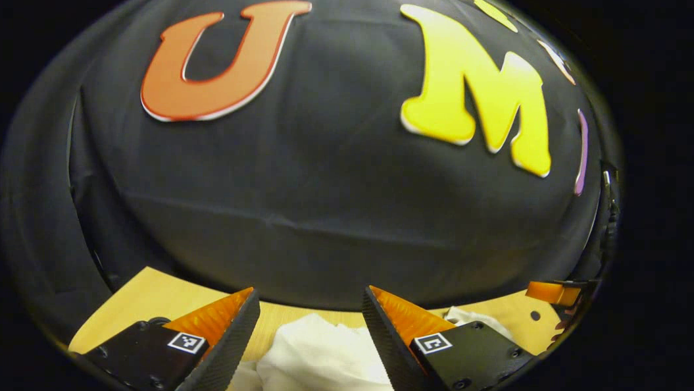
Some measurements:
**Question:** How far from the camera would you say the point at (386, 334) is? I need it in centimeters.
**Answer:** 8.5 cm

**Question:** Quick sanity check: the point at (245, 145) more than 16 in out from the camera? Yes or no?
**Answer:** no

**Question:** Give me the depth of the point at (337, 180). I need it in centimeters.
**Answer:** 24.9 cm

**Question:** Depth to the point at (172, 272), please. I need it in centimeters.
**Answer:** 27.2 cm

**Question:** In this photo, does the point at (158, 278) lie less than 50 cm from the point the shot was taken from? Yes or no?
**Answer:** yes

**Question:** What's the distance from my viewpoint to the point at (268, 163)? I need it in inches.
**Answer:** 9.3 in

